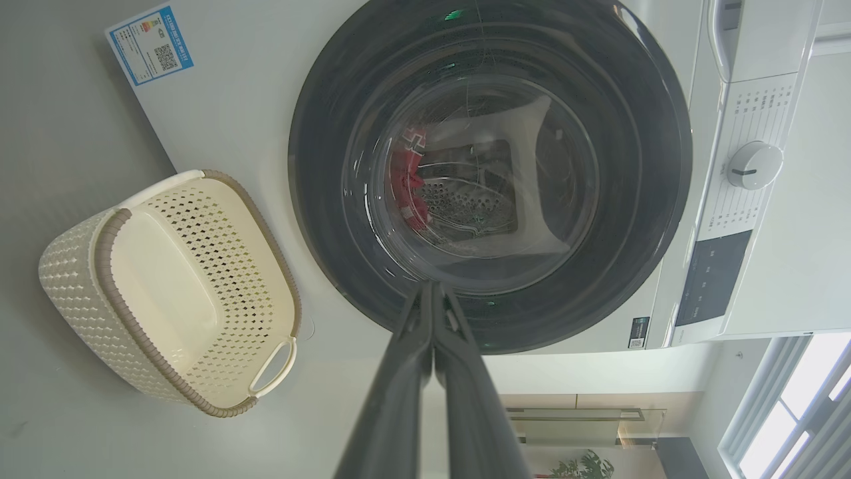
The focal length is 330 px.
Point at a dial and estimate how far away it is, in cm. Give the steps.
Pixel: (754, 165)
Edge pixels: (731, 157), (778, 174)
Apparent span = √((778 − 731)² + (174 − 157)²) = 50 px
Physical span ≈ 5.1 cm
Distance = focal length × physical span ÷ apparent span = 330 × 5.1 ÷ 50 = 33.7 cm
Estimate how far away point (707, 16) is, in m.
0.286
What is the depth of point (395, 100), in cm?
36.6
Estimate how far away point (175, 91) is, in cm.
36.3
